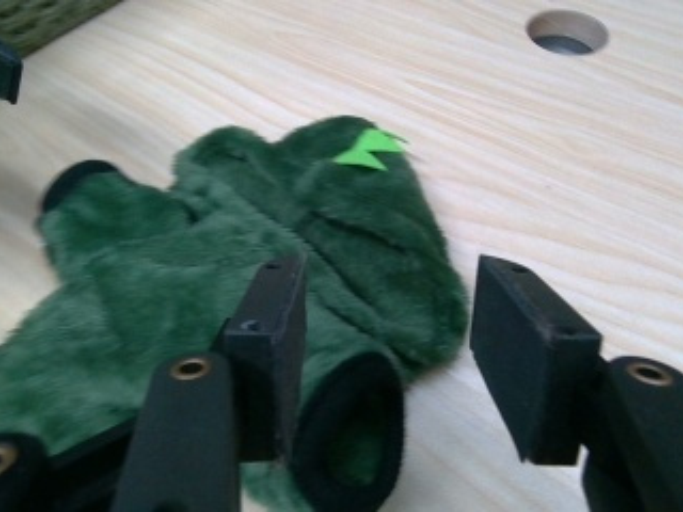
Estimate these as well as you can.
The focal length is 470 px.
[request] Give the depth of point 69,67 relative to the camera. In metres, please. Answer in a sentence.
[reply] The camera is 0.304m from point 69,67.
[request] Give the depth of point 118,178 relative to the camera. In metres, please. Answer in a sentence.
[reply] The camera is 0.189m from point 118,178.
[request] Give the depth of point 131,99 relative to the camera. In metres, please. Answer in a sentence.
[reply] The camera is 0.281m from point 131,99.
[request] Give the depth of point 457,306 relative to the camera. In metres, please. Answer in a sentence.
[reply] The camera is 0.180m from point 457,306.
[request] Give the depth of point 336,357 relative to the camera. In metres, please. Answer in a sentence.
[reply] The camera is 0.139m from point 336,357.
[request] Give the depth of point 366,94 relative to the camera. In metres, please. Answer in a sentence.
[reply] The camera is 0.271m from point 366,94.
